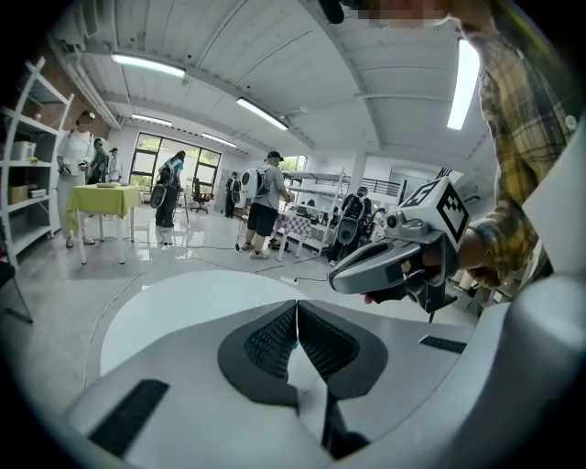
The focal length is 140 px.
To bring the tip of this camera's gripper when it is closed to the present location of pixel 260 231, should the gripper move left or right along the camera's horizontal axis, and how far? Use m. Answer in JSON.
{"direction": "left", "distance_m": 0.518}

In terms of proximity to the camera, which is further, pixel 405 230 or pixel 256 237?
pixel 256 237

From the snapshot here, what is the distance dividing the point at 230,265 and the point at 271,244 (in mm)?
1168

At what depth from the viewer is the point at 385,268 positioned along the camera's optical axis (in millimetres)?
132

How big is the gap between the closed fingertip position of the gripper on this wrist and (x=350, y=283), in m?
0.07

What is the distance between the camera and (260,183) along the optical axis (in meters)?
1.83

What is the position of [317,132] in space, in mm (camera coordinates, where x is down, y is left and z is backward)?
(-2510, -568, -2956)

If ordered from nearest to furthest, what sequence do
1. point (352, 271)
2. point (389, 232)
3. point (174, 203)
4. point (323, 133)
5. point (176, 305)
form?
point (352, 271), point (389, 232), point (176, 305), point (174, 203), point (323, 133)

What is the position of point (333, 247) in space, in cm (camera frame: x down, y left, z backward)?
(28.4, -79.0, -270.3)

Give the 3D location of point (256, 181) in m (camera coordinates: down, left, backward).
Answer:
(-0.680, 0.490, -1.718)

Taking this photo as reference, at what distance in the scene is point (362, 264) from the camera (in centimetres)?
15.0

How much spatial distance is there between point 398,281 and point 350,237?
2.31 meters

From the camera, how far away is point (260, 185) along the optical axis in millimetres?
1822

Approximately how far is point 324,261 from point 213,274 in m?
2.59

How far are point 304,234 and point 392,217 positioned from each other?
7.640 feet

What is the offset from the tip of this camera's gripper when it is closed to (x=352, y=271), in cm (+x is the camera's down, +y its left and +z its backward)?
(-1.0, -5.9, -3.9)

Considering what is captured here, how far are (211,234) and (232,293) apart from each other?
2.68m

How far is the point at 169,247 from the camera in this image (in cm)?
157.4

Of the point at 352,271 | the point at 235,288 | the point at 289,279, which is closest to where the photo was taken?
the point at 352,271

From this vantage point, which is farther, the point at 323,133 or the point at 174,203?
the point at 323,133

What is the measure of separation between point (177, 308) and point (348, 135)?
3.81m

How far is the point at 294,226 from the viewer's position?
2232 mm

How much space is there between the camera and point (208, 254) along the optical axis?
180.6 cm

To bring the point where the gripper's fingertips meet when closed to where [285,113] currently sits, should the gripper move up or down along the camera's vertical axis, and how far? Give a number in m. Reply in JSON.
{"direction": "up", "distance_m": 2.634}

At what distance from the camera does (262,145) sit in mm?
4311

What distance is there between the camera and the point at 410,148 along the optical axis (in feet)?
7.17

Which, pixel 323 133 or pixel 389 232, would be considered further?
pixel 323 133
